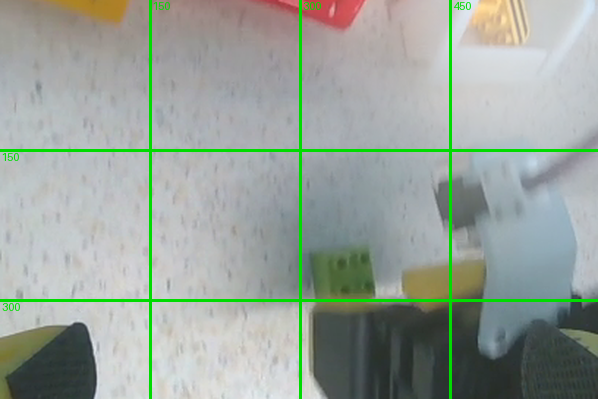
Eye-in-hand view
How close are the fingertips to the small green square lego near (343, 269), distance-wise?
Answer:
24.6 centimeters.
